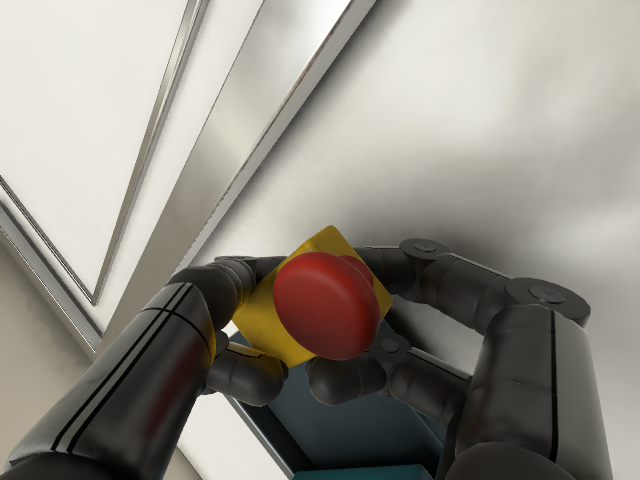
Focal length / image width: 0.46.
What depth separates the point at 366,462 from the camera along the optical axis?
15.5cm

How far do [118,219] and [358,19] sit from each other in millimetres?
248

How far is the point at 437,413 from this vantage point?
0.310 ft

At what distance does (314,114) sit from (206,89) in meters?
0.069

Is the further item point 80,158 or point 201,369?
point 80,158

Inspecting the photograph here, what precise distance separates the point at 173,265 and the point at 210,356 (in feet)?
0.550

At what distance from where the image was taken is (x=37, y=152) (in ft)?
1.006

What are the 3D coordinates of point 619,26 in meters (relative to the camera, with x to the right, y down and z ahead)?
(0.081, -0.058, 0.083)

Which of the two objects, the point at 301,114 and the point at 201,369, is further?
the point at 301,114

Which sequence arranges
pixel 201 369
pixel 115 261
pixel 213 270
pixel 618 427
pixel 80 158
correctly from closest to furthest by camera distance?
pixel 201 369 → pixel 213 270 → pixel 618 427 → pixel 80 158 → pixel 115 261

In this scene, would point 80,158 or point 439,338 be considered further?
point 80,158

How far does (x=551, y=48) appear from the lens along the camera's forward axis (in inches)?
3.61

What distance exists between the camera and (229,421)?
1.026 feet

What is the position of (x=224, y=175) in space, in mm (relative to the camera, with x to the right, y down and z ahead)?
(-48, -32, 154)

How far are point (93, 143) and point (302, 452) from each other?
0.273 m

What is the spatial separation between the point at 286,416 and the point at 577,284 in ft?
0.515

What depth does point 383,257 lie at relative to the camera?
0.095m

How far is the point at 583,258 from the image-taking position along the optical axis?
0.352 feet

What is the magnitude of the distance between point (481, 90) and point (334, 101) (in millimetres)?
57

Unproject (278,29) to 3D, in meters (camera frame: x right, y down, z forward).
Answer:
(-0.015, -0.077, 0.112)

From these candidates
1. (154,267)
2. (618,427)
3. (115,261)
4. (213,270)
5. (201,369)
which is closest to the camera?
(201,369)

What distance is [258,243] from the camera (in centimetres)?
19.0

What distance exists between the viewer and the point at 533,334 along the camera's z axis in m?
0.060
